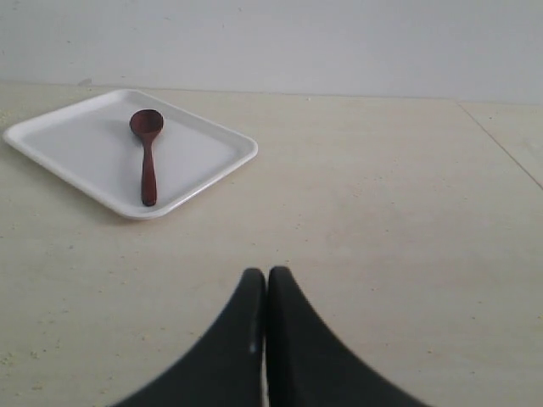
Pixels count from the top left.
Q: Compute the depth of the point at (418, 125) in camera coordinates.
A: 0.39 m B: 0.25 m C: 0.16 m D: 0.61 m
A: D
Q: How far from the camera would you say the point at (163, 78) is?
A: 0.65 m B: 1.29 m
A: A
Q: What's the range from the camera to the point at (366, 253)?
A: 1.41 m B: 2.69 m C: 0.74 m D: 0.38 m
A: D
Q: So how far away from us is the point at (369, 351) in this picture?
A: 0.20 m B: 0.30 m C: 0.09 m D: 0.14 m
A: B
Q: Determine whether the point at (208, 92) is positioned farther from the camera than the point at (288, 195).
A: Yes B: No
A: A
Q: At what distance from the camera does the point at (391, 240) appear?
A: 0.67 m B: 0.40 m
A: B
Q: How long would a straight line from the point at (208, 92) to the point at (288, 195) be?
A: 0.43 m B: 0.29 m C: 0.19 m
A: B
Q: Length of the straight line joining the point at (369, 351) and the point at (418, 125)?
A: 0.40 m B: 0.27 m
A: A
